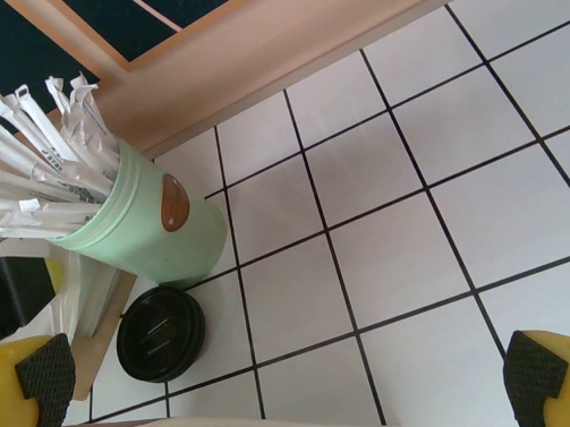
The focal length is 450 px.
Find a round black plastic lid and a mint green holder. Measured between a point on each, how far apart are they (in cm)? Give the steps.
Round black plastic lid: pixel (160, 334), depth ~ 44.5 cm
Mint green holder: pixel (153, 228), depth ~ 39.6 cm
Offset in the image plane ~ 11.0 cm
Depth offset = 44.5 - 39.6 = 4.9 cm
Distance = sqrt(offset in the image plane**2 + depth offset**2) = sqrt(11.0**2 + 4.9**2) = 12.0 cm
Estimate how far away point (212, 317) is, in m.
0.446
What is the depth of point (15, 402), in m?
0.076
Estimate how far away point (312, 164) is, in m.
0.472
